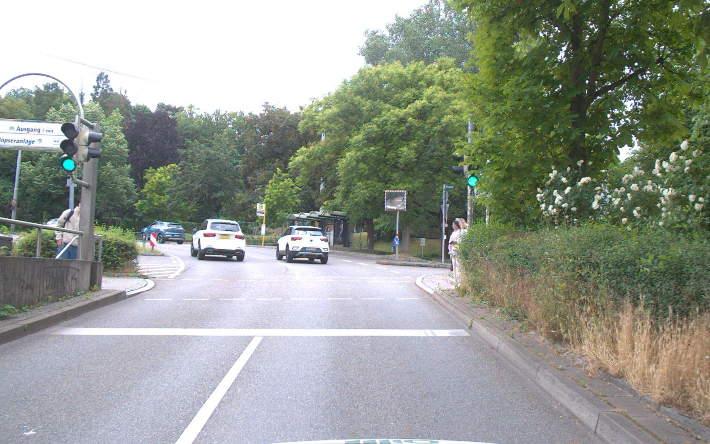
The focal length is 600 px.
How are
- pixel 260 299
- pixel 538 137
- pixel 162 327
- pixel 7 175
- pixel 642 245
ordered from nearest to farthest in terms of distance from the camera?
pixel 642 245, pixel 162 327, pixel 538 137, pixel 260 299, pixel 7 175

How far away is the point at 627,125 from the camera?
31.4 feet

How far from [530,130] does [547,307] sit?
158 inches

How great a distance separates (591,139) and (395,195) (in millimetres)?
18420

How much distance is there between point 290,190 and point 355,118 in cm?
2383

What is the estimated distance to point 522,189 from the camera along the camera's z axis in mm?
10182

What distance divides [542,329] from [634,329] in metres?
2.16

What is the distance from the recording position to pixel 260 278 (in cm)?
1637

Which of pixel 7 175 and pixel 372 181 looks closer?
pixel 372 181

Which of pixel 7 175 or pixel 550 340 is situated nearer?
pixel 550 340

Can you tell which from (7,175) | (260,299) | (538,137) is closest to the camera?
(538,137)

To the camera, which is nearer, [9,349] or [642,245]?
[642,245]

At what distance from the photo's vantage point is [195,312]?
32.2ft

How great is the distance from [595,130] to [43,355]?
29.0 ft

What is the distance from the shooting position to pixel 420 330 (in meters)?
8.45

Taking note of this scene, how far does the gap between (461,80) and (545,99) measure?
1.55 m

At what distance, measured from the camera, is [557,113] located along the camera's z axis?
11.3 m

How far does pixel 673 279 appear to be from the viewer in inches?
193

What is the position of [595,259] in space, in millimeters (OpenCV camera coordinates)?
(2475, 414, 6300)

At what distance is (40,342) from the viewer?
7.38 m

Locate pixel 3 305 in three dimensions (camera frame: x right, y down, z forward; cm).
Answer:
(-479, 112, 801)

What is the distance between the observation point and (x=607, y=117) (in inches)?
441

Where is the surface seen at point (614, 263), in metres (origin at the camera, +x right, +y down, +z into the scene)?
(2.45, 0.42, 5.77)
